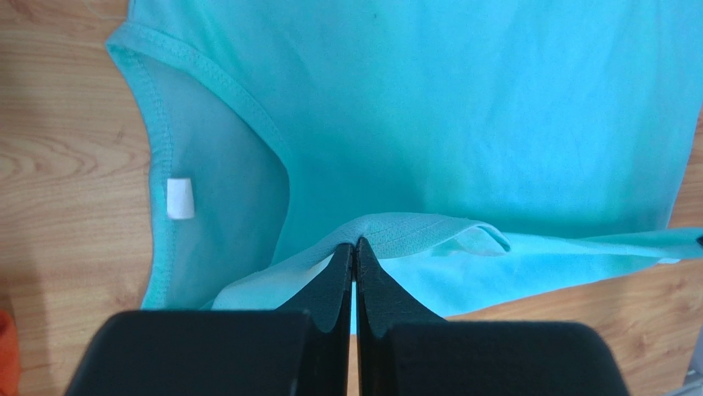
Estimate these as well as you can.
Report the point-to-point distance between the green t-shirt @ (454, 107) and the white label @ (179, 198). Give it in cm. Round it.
22 cm.
